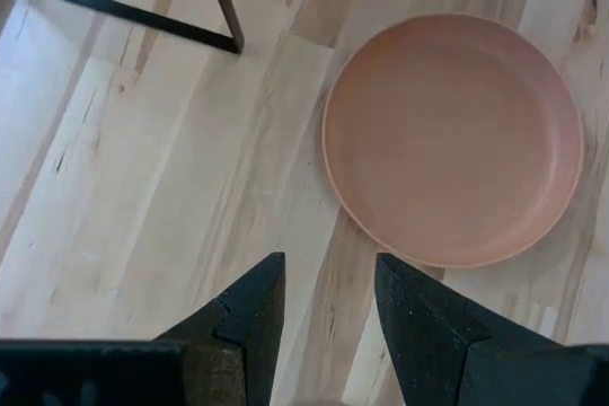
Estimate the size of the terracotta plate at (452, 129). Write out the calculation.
Physical size ≈ 19.1 cm
Edge pixels: (360, 49), (544, 233)
Size in the image = √((544 − 360)² + (233 − 49)²) = 260 px
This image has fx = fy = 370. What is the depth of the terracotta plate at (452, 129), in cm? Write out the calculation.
Depth = focal length × physical size ÷ size in the image = 370 × 19.1 ÷ 260 = 27.2 cm
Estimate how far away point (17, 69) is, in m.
0.280
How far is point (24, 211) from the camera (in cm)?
26.9
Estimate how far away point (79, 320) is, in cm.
26.3
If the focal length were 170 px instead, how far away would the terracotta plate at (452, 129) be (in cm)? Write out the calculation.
Depth = focal length × physical size ÷ size in the image = 170 × 19.1 ÷ 260 = 12.5 cm
